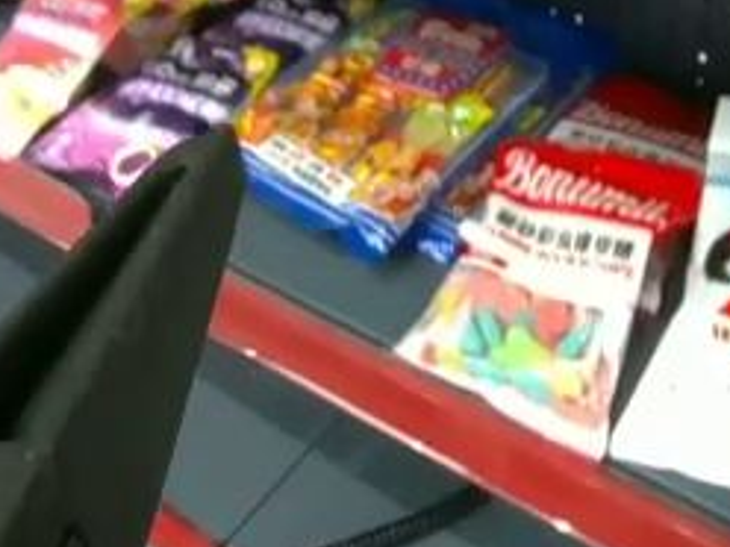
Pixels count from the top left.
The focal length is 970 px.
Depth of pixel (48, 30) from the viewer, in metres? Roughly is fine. 0.76 metres.
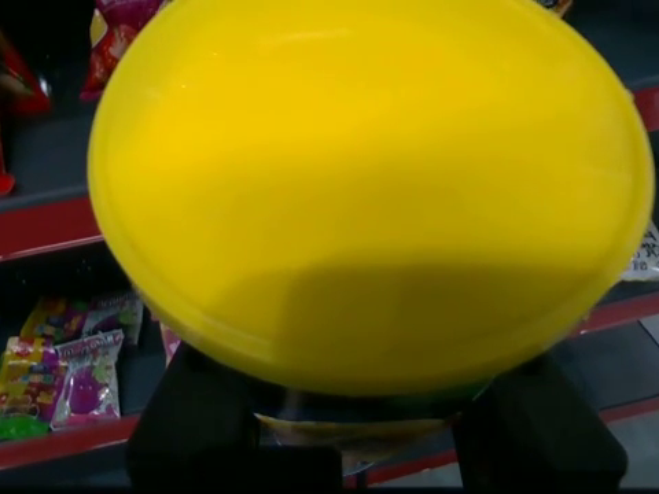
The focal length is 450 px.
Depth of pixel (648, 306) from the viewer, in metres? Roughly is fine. 0.76 metres.
